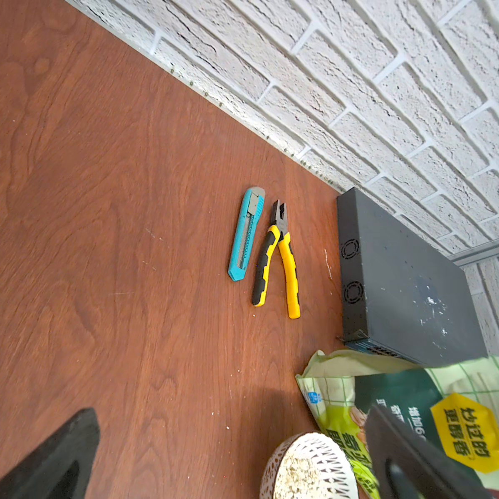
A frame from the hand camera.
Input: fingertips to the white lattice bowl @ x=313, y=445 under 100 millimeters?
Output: No
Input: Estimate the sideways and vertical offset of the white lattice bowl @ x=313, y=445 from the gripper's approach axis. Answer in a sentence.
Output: It's 85 millimeters to the right and 215 millimeters down.
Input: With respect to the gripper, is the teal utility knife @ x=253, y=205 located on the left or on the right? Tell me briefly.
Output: Right for the teal utility knife.
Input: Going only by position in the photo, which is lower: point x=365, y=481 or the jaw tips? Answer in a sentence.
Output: Point x=365, y=481 is lower in the photo.
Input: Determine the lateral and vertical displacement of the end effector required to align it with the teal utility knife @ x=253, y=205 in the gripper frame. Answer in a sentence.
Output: The in-plane displacement from the gripper axis to the teal utility knife @ x=253, y=205 amounts to 27 millimeters to the right and 35 millimeters down.
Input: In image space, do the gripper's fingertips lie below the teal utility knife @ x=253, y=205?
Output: Yes.
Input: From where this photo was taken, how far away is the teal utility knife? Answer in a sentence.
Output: I'd say 413 millimeters.
